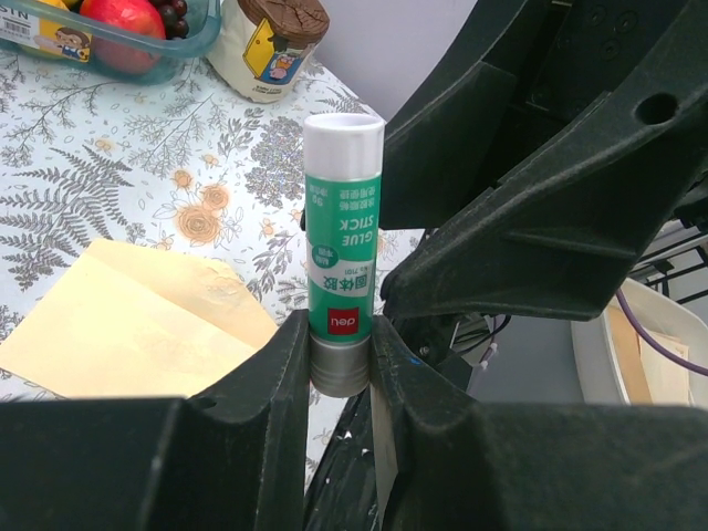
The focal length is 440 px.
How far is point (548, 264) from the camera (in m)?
0.13
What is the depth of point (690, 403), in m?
0.80
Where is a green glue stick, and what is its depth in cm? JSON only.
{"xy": [343, 146], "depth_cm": 9.7}
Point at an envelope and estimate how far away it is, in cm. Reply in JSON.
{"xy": [138, 321], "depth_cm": 38.3}
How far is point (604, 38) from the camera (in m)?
0.14
